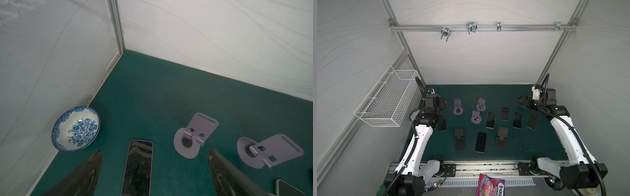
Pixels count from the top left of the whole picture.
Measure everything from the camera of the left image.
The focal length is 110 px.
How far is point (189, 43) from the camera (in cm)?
44.4
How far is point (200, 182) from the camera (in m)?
0.297
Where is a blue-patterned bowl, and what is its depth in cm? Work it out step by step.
Position in the image: (76, 128)
Edge pixels: (66, 111), (84, 147)
Span in the image = √((84 − 66)² + (147 − 111)²) = 40 px
Actual span ≈ 11.3 cm
Depth = focal length × actual span ÷ span in the image = 110 × 11.3 ÷ 40 = 31.1 cm
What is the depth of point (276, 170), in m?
0.323
